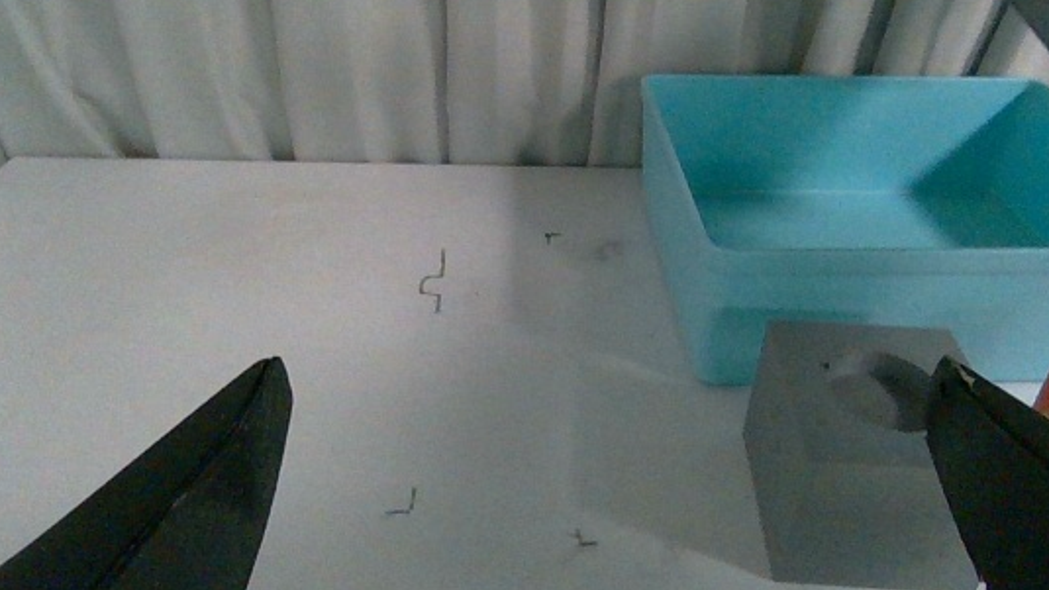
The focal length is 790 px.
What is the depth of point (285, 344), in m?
0.49
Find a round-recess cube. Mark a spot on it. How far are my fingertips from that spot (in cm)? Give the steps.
Where the fingertips would meet: pixel (590, 367), depth ≈ 10.2 cm
Round-recess cube: pixel (857, 473), depth ≈ 31.2 cm
Ahead = object depth - fingertip depth = 31.2 - 10.2 = 21.0 cm
Right of the fingertips ≈ 12.6 cm
Down from the fingertips ≈ 8.7 cm
Distance = √(ahead² + right² + down²) = √(21.0² + 12.6² + 8.7²) = 26.0 cm
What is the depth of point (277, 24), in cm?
60.4
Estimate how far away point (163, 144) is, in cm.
66.1
